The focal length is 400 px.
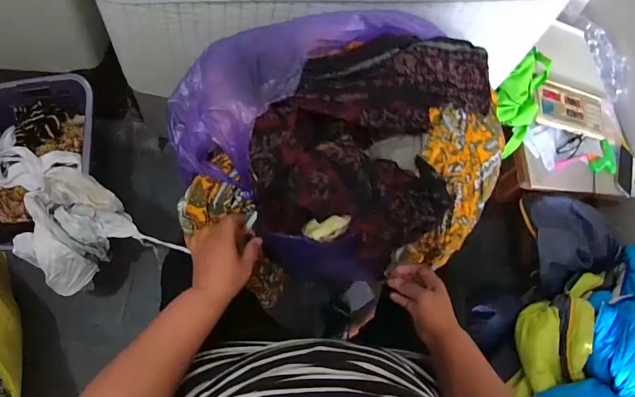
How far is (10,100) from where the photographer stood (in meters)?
0.98

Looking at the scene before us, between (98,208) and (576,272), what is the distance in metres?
1.21

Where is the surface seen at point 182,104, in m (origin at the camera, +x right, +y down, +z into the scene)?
(-0.199, -0.139, 0.560)

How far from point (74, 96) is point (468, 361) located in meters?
1.15

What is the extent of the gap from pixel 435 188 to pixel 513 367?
2.275 feet

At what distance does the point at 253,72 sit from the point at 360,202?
0.23m

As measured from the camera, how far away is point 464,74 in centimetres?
51.4

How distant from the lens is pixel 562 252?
0.87m

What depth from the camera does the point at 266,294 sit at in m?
0.71

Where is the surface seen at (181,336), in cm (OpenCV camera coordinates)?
(-14.7, 16.3, 42.3)

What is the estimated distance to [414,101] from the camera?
0.49m

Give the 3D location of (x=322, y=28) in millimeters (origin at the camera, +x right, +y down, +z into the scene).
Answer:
(14, -241, 540)

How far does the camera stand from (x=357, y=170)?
0.47m

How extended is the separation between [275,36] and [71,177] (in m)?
0.62

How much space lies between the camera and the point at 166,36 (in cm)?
74.3

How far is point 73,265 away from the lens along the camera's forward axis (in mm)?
844

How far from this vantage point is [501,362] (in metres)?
0.89

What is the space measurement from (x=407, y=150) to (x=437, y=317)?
0.738 ft
